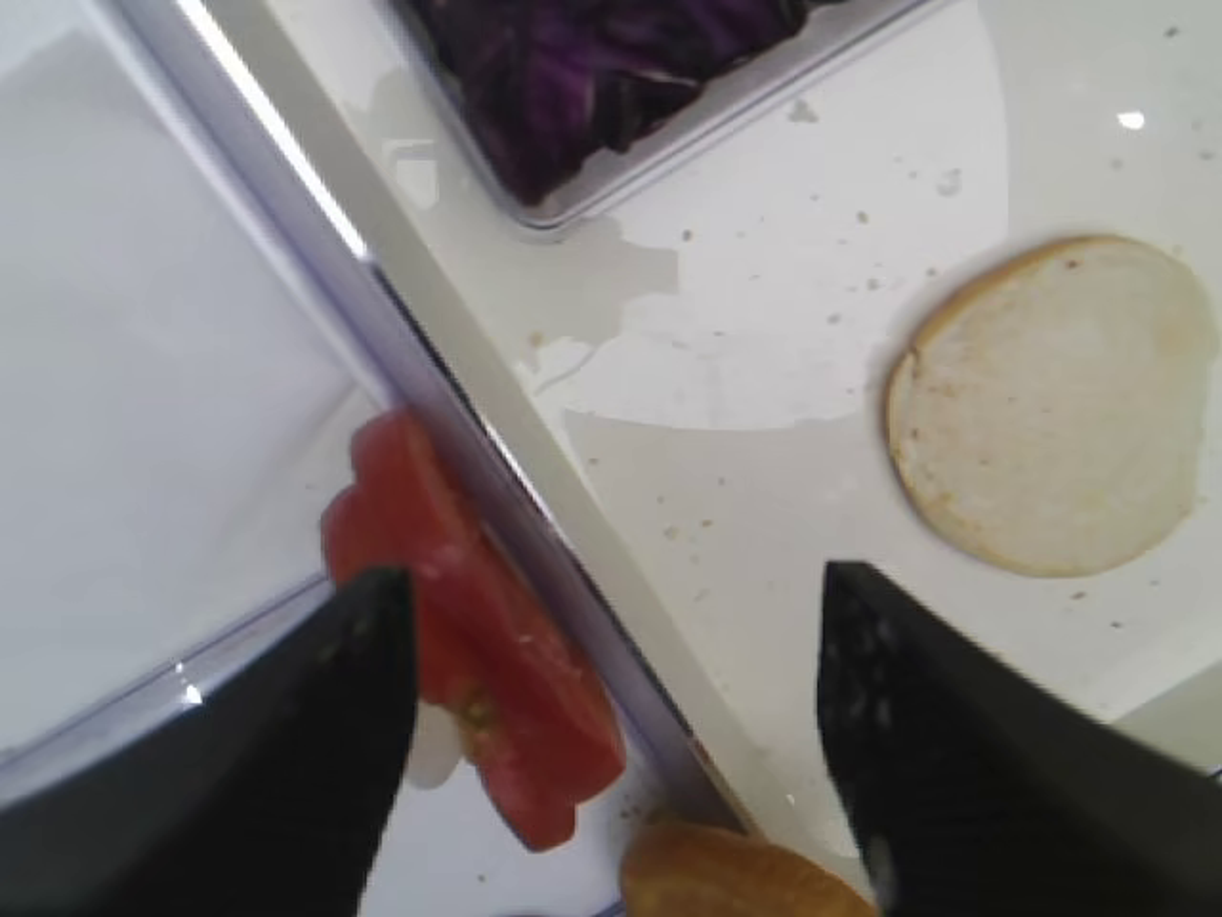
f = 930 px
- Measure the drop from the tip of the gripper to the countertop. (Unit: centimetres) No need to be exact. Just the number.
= 12
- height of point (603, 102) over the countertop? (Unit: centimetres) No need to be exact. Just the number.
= 3
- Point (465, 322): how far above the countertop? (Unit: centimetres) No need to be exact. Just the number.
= 0
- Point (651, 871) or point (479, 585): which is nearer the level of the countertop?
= point (651, 871)
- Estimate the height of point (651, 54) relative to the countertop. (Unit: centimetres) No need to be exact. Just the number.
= 3
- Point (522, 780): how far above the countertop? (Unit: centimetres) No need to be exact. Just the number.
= 6
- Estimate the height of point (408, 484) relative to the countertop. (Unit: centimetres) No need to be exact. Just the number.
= 5
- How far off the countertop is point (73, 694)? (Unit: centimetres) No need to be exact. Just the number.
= 0
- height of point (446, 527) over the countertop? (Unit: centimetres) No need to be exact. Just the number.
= 6
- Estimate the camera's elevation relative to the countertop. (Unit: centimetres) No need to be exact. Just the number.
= 22
